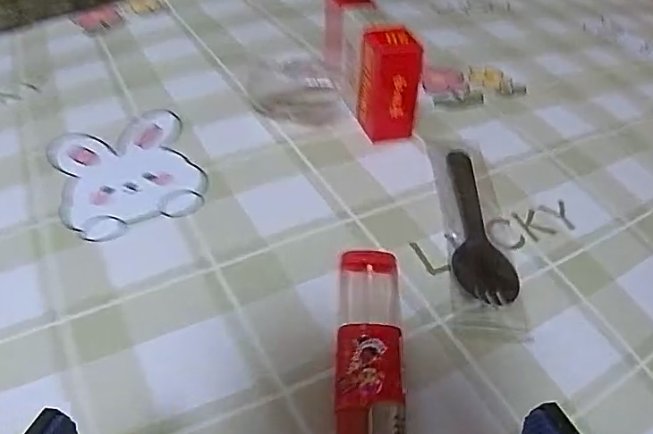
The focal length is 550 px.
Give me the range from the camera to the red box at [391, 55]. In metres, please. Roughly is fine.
about 0.25 m

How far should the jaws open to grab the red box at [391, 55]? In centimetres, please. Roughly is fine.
about 3 cm

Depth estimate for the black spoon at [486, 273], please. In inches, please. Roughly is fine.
about 9 in

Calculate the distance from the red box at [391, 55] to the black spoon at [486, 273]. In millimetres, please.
about 113 mm

